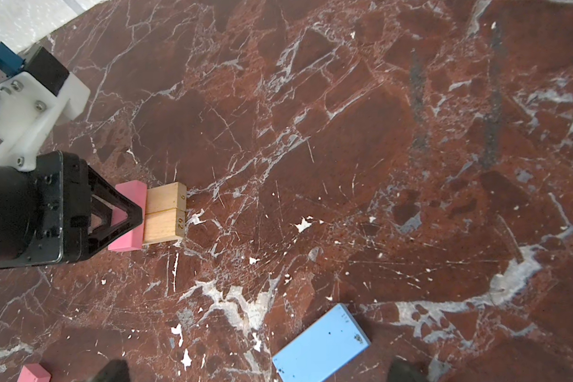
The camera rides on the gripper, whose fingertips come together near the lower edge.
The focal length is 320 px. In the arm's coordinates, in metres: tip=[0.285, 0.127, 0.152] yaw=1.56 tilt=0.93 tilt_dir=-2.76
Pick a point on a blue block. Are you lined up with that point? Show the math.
Blue block: at (333, 341)
Where the gripper would land if lowered vertically: (344, 349)
Offset right in the image ≈ -0.007 m
Offset up in the image ≈ 0.005 m
Image right, in the arm's axes = (cos(yaw), sin(yaw)) = (cos(1.56), sin(1.56)) = (0.011, 1.000)
Image up, in the arm's axes = (-sin(yaw), cos(yaw)) = (-1.000, 0.011)
Move = offset right * image right + offset up * image up = -0.007 * (0.011, 1.000) + 0.005 * (-1.000, 0.011) = (-0.005, -0.007) m
New position = tip + move = (0.285, 0.127) + (-0.005, -0.007) = (0.280, 0.120) m
Length of the move = sqrt((-0.005)^2 + (-0.007)^2) = 0.009 m
Lined up (within 0.02 m)? 0.009 < 0.02, so yes
